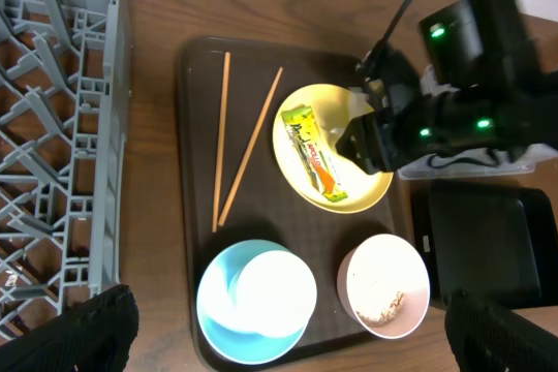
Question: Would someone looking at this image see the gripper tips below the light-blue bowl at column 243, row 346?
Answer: No

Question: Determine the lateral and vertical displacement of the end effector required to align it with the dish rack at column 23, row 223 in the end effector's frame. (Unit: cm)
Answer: Left 21.4 centimetres, then down 7.3 centimetres

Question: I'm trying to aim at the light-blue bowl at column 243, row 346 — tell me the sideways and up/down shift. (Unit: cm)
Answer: Left 4.7 centimetres, then down 22.8 centimetres

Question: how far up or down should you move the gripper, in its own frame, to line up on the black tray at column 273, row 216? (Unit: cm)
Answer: Down 14.6 centimetres

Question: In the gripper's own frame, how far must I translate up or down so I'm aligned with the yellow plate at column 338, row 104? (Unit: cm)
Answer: Down 3.7 centimetres

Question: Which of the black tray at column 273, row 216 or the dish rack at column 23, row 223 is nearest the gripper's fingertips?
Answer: The dish rack

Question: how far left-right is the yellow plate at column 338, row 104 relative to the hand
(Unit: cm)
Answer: Right 7.2 centimetres

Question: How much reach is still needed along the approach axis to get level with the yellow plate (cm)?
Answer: Approximately 42.6 centimetres

